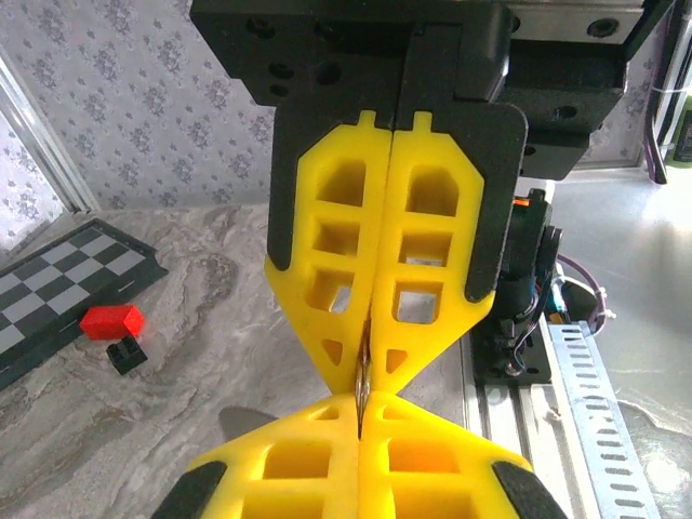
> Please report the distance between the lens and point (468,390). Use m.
0.396
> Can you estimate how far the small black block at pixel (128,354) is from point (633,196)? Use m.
0.683
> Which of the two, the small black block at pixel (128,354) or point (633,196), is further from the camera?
point (633,196)
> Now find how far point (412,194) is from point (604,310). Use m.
0.432
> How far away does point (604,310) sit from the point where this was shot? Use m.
0.438
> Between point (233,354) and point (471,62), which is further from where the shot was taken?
point (233,354)
